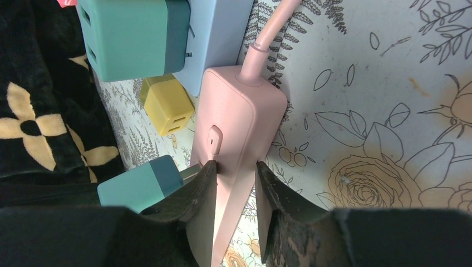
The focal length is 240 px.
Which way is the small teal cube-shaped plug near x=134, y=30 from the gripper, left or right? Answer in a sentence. The answer is left.
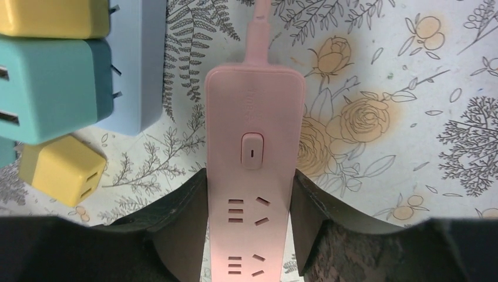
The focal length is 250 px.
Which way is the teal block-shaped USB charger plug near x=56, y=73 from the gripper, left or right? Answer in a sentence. The answer is left.
